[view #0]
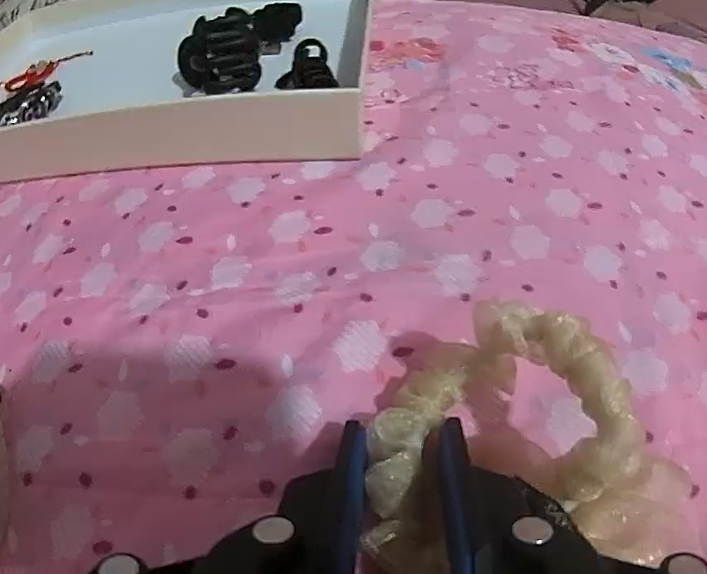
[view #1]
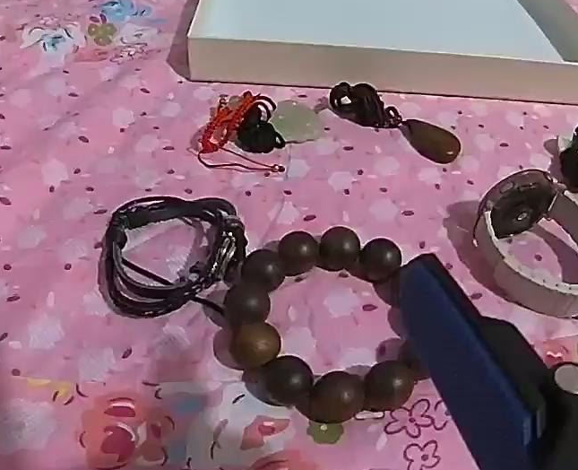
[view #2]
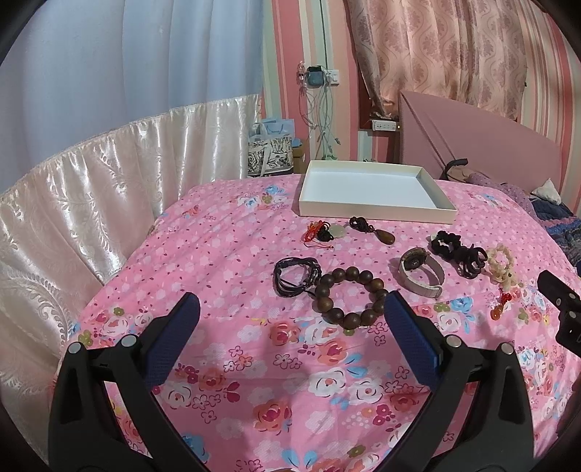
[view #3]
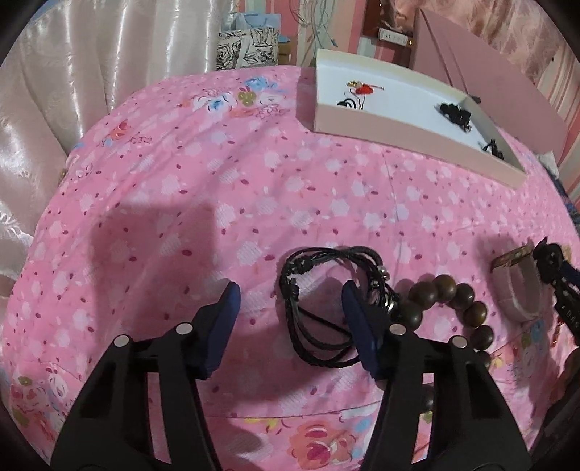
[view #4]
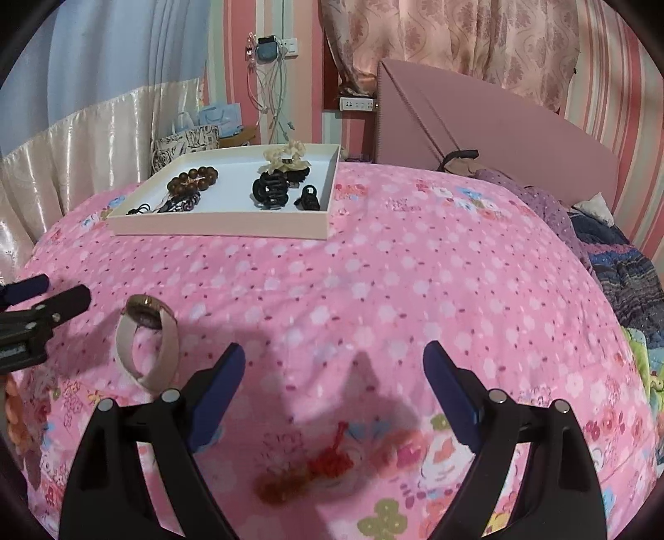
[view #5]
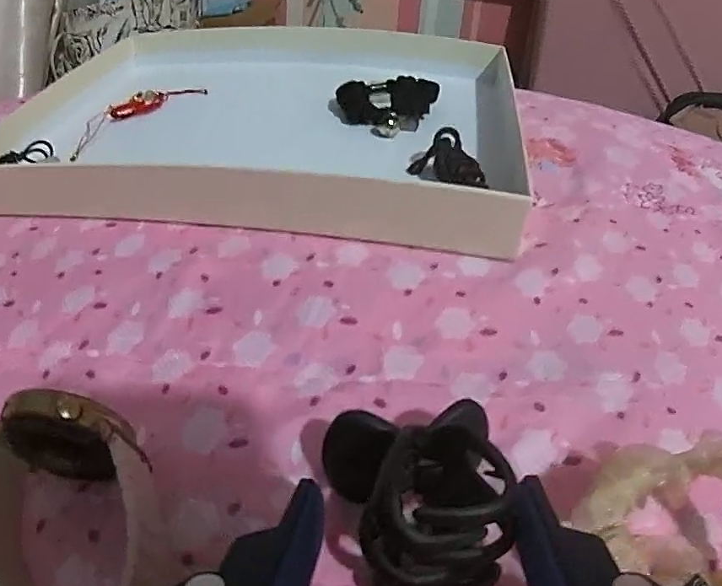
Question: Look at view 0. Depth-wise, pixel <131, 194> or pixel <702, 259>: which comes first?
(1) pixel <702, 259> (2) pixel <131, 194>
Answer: 1

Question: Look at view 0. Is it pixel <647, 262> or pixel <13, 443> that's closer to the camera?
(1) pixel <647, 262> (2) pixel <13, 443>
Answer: 2

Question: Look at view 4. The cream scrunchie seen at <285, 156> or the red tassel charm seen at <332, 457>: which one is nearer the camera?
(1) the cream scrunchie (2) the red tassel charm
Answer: 2

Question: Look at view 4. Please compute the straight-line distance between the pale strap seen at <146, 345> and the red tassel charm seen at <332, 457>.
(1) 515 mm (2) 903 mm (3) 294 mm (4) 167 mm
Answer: 4

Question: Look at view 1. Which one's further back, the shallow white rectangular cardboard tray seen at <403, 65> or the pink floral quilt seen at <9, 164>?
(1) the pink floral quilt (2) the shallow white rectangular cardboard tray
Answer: 2

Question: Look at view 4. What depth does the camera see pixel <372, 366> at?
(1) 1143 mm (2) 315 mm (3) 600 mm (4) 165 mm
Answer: 4

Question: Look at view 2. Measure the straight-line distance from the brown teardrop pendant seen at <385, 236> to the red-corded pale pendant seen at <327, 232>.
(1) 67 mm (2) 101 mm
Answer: 2

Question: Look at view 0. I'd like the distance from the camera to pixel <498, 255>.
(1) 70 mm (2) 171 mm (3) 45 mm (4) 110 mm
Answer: 2

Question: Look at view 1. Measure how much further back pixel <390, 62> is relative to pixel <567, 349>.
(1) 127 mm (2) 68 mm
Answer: 1

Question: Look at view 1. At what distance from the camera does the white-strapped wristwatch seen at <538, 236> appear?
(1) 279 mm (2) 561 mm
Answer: 1

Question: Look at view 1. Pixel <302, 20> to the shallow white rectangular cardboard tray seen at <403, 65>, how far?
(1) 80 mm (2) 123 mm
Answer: 2

